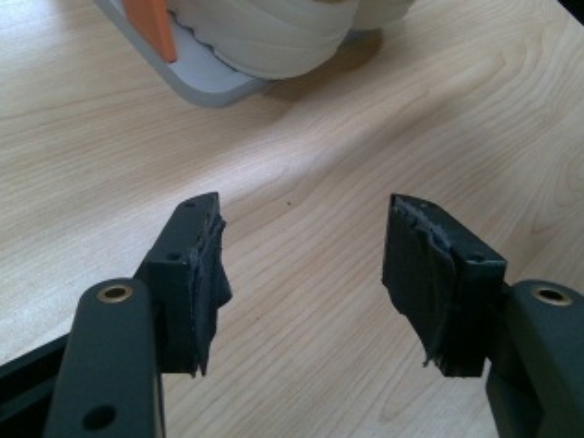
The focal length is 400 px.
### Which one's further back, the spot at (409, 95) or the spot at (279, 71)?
spot at (409, 95)

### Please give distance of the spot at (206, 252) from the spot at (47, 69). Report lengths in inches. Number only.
7.1

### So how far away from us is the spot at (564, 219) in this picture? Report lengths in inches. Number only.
12.5

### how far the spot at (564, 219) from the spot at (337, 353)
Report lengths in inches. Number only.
9.1

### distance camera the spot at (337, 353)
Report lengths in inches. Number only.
7.7

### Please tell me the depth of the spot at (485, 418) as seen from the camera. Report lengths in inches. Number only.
8.4

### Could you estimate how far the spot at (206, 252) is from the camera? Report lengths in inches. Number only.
3.4

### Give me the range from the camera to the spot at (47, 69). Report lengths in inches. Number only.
7.9

